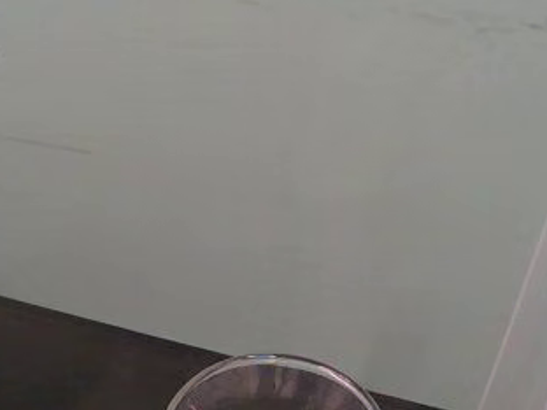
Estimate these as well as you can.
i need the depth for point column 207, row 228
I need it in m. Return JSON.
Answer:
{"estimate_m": 0.695}
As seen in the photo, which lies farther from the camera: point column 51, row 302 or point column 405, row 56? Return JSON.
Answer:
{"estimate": "point column 51, row 302"}
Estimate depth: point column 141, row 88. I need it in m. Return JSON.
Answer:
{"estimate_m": 0.638}
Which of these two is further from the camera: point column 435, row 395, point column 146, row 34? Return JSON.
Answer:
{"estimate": "point column 435, row 395"}
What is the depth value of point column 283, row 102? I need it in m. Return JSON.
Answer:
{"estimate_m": 0.610}
